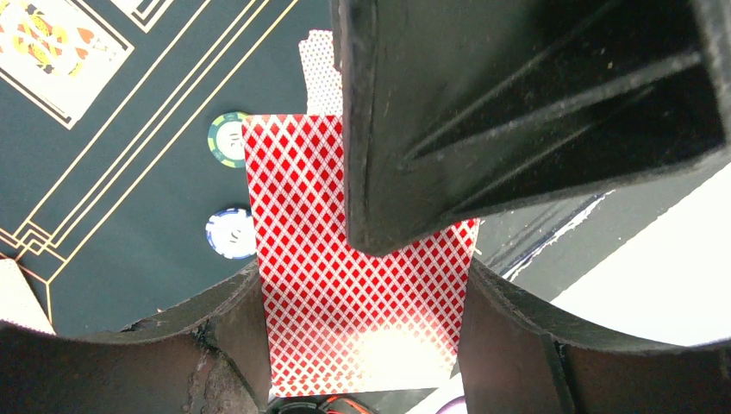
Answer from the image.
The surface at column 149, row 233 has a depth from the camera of 295 millimeters.
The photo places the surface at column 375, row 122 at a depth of 62 millimeters.
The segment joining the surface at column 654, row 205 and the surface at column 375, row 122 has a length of 354 millimeters.
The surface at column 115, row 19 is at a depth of 245 millimeters.
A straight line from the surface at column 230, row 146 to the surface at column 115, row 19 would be 108 millimeters long.
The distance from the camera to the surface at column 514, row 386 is 82 millimeters.
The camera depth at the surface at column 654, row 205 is 319 millimeters.
